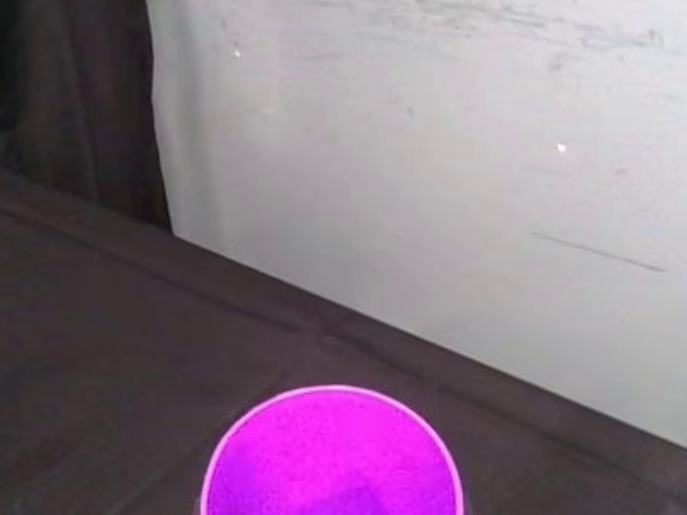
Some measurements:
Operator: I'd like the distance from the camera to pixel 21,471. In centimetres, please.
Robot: Estimated at 34.4 cm.
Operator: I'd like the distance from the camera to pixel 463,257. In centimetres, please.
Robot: Estimated at 72.7 cm.
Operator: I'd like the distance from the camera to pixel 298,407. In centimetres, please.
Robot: Estimated at 17.0 cm.
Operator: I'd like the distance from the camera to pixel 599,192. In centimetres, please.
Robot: Estimated at 60.8 cm.
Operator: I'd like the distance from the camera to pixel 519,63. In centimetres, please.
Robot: Estimated at 60.7 cm.
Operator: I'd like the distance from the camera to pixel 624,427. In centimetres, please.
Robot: Estimated at 37.7 cm.
